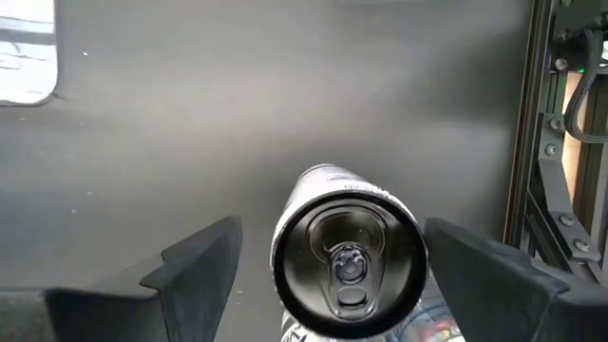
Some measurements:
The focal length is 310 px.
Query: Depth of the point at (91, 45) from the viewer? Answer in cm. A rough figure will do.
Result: 26 centimetres.
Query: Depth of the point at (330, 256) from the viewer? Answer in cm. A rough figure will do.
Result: 11 centimetres.
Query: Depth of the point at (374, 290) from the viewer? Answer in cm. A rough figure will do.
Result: 11 centimetres.
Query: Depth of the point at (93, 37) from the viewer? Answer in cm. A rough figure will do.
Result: 26 centimetres.
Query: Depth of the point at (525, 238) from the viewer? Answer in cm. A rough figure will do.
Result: 26 centimetres.
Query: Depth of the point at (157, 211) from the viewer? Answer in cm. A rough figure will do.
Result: 27 centimetres.
